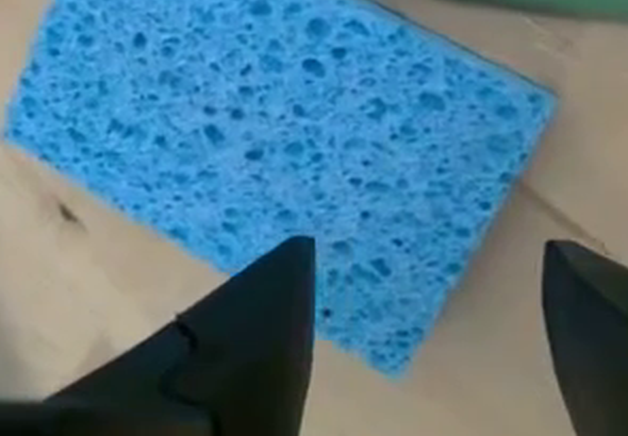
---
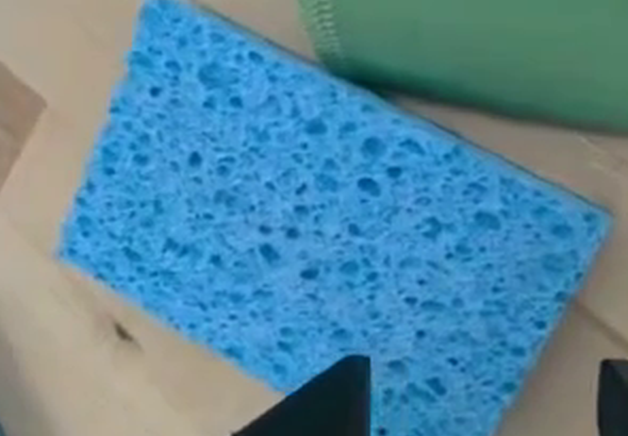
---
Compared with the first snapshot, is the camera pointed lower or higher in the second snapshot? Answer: higher
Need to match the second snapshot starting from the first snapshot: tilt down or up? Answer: up
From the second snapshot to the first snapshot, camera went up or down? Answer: down
